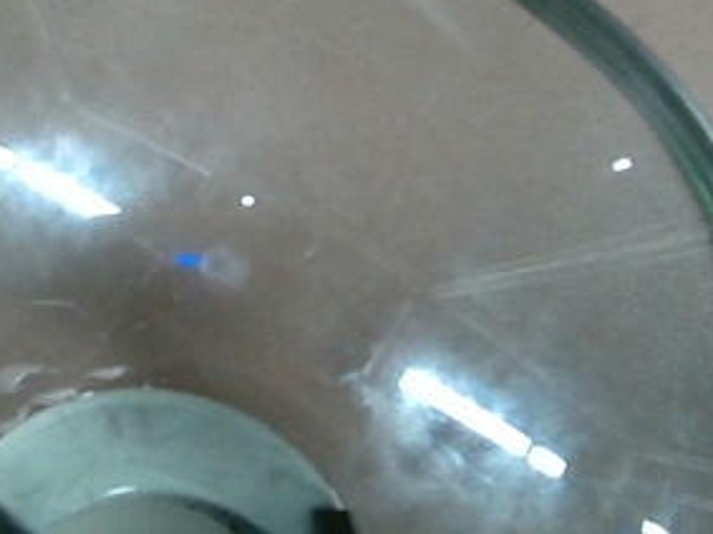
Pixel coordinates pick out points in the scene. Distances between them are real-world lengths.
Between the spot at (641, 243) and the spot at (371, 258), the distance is 5.0 cm.
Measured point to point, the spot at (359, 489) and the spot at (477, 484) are 2.2 cm apart.
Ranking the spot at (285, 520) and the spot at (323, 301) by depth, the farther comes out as the spot at (323, 301).
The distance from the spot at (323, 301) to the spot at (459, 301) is 2.5 cm.
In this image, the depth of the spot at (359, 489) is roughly 19.0 cm.
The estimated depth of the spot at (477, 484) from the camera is 19.3 cm.
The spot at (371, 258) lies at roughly 18.4 cm from the camera.
